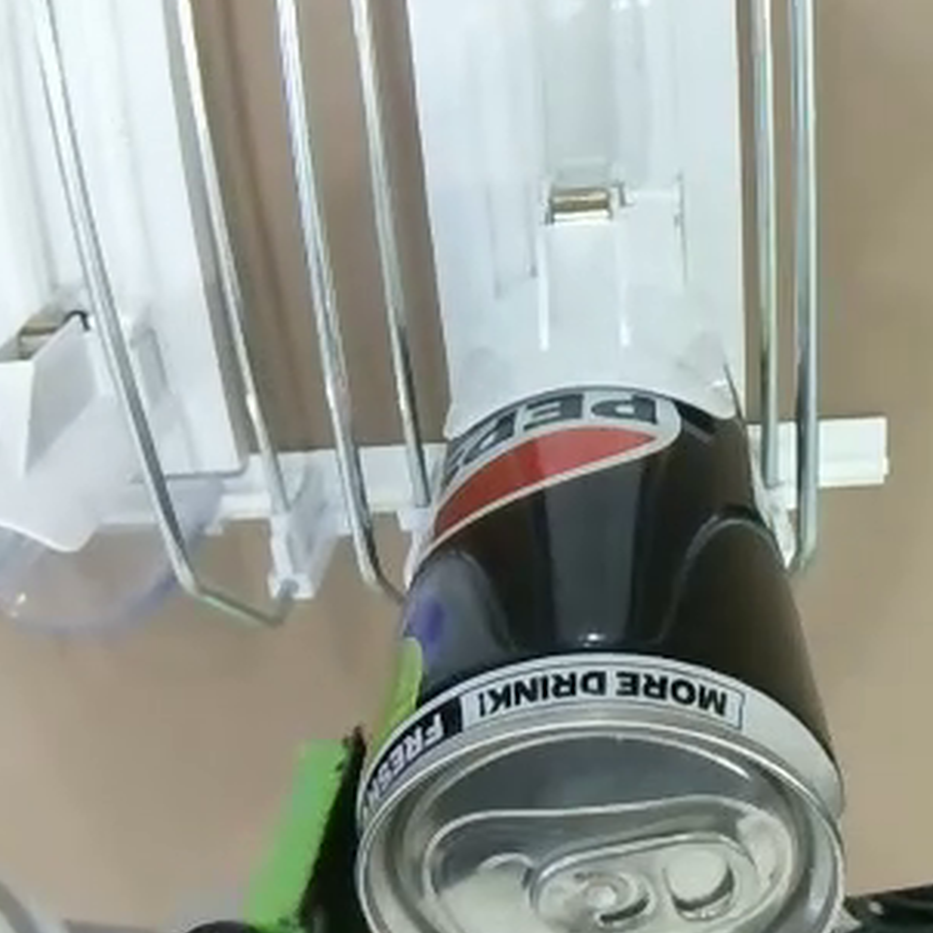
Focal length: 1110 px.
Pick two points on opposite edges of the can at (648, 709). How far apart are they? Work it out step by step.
Physical size ≈ 4.8 cm
Endpoints: (389, 709), (820, 709)
Size in the image = 820 − 389 = 431 px
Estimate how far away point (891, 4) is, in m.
0.22
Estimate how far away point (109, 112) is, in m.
0.21
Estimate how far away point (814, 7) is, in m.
0.22
